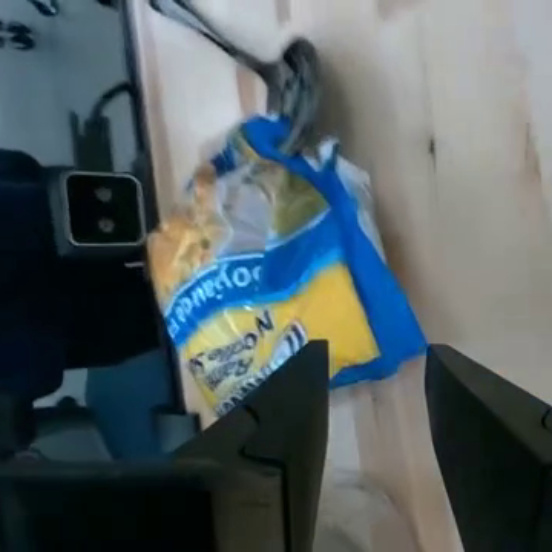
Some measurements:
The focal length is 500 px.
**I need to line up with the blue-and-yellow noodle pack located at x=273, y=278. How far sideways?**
Left 29 millimeters

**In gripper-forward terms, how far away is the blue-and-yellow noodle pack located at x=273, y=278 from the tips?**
49 millimeters

